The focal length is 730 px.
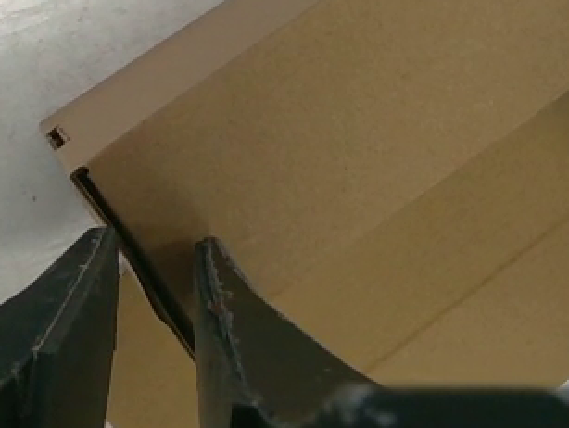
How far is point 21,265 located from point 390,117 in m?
0.13

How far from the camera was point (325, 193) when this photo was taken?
0.16 meters

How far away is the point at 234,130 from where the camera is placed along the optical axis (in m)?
0.15

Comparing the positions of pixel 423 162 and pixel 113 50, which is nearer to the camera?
pixel 423 162

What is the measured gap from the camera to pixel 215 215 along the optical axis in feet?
0.49

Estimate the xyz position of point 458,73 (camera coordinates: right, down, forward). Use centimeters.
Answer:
(3.8, -3.1, 16.5)

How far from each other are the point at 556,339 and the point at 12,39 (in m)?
0.23

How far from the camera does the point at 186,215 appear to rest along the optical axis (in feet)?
0.49

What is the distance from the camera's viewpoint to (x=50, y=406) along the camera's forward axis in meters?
0.08

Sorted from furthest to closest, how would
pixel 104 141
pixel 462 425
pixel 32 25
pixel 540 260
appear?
pixel 540 260, pixel 32 25, pixel 104 141, pixel 462 425

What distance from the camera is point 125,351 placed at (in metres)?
0.24

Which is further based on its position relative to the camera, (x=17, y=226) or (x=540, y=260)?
(x=540, y=260)

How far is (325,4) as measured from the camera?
154 millimetres

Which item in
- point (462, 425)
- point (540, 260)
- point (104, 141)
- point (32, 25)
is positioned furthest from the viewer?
point (540, 260)

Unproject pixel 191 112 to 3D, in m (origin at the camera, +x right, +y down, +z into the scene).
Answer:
(-0.019, -0.021, 0.147)

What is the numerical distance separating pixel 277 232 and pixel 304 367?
0.07 meters

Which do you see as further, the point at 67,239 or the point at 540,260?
the point at 540,260

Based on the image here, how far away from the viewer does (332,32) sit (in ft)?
0.51

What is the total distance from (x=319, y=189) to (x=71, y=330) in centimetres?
7.9

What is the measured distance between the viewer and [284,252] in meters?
0.16

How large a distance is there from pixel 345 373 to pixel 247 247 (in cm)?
7.5

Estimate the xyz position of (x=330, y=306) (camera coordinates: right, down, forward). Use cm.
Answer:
(1.5, 3.2, 26.4)

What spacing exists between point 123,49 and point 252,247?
98 millimetres
